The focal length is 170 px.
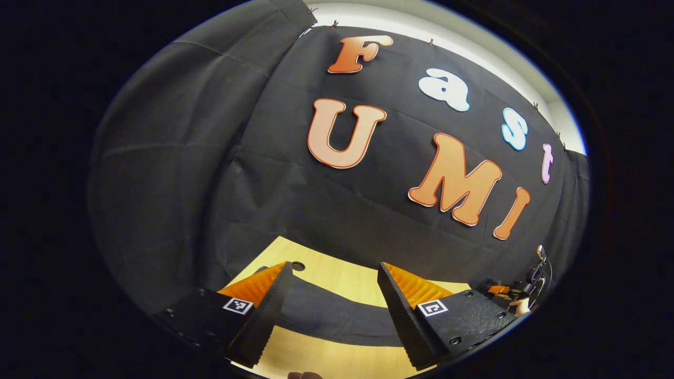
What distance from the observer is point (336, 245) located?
77.0 cm

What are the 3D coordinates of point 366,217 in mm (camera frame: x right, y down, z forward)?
(122, 115, 687)

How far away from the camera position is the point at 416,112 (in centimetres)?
51.8

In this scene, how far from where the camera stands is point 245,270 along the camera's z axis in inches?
17.75

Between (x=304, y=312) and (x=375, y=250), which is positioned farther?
(x=375, y=250)

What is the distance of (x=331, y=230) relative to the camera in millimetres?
758

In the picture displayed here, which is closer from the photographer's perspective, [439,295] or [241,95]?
[439,295]

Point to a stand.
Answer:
(539, 262)

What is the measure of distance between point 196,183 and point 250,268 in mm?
439

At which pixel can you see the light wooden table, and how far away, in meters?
[342, 281], 0.575 meters

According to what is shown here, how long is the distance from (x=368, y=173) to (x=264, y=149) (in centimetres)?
47.2

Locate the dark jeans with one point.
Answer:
(337,315)

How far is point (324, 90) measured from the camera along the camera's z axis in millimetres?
611

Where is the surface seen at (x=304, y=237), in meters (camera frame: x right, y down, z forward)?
(-0.164, 0.252, 0.817)

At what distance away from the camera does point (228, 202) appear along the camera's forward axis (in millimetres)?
723

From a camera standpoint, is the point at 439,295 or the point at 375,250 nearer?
the point at 439,295

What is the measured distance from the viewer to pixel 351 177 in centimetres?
66.4

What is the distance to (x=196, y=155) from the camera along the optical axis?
0.47 m

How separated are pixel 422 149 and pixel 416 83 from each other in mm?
324

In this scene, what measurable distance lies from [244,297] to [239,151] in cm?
77.8
